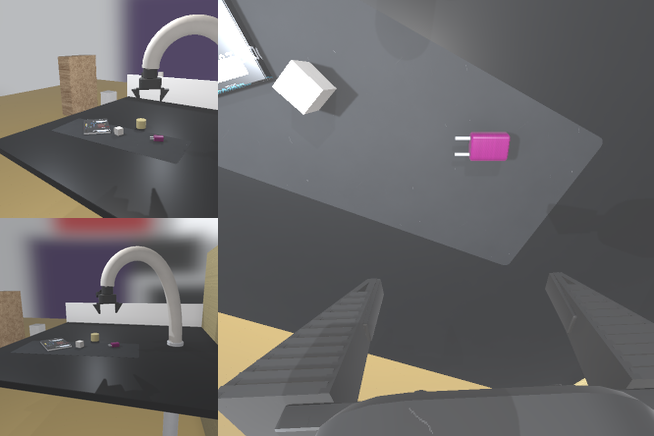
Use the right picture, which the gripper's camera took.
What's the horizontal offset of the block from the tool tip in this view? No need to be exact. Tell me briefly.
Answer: Approximately 139 mm to the left.
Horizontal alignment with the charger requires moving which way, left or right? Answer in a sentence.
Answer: It's right for the charger.
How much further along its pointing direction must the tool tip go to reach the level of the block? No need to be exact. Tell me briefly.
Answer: 160 mm in the pointing direction.
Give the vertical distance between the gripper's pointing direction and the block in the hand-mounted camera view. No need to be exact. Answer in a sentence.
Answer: It's 86 mm up.
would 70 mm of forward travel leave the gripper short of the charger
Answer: yep
